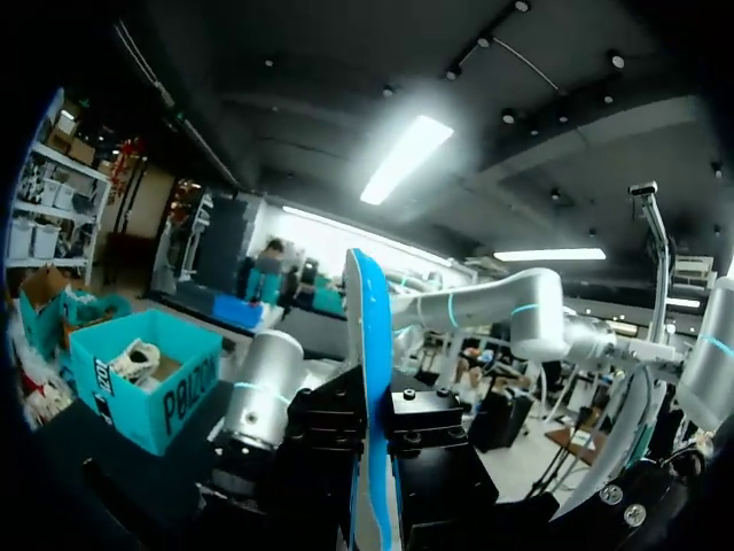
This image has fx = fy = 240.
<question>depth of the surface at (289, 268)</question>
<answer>That's 13.0 feet.</answer>
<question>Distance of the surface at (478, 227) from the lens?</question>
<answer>Looks like 13.1 feet.</answer>
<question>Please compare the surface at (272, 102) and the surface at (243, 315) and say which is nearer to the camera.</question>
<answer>The surface at (243, 315), it seems.</answer>
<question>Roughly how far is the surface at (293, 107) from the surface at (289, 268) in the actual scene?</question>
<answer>Looks like 8.4 feet.</answer>
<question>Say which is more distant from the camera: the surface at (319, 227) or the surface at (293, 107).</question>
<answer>The surface at (319, 227) is the more distant one.</answer>
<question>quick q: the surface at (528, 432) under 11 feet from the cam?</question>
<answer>Yes</answer>
